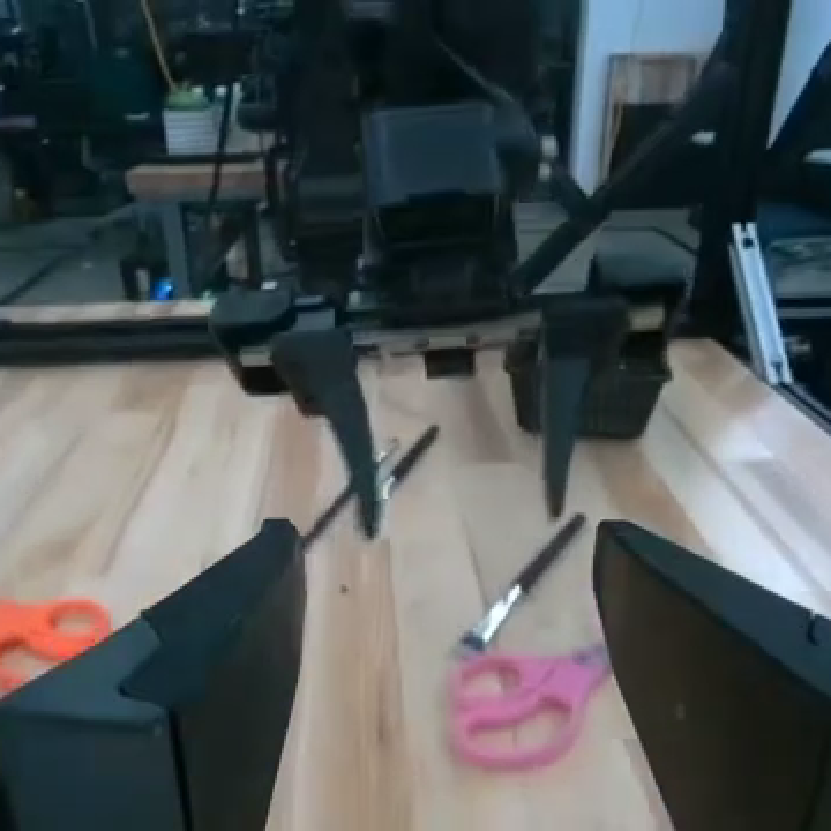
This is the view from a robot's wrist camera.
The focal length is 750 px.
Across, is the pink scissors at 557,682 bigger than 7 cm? No.
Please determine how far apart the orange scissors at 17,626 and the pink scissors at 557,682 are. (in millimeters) 260 mm.
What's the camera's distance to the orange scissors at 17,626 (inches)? 14.4 in.
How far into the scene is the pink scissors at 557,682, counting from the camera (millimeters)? 330 mm.
